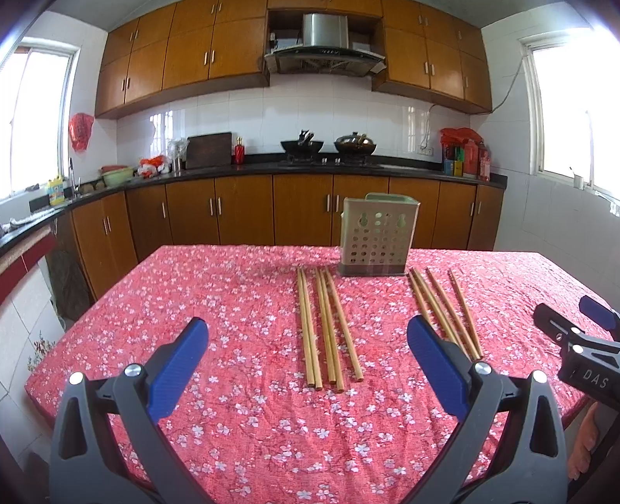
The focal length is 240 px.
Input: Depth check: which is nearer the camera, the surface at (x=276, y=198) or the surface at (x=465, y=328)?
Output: the surface at (x=465, y=328)
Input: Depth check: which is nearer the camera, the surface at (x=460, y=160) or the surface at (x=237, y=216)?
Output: the surface at (x=237, y=216)
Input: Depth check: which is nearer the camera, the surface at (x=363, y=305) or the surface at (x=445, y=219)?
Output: the surface at (x=363, y=305)
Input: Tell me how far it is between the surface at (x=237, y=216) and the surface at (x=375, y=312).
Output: approx. 1.31 metres
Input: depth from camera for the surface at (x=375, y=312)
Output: approx. 0.33 metres
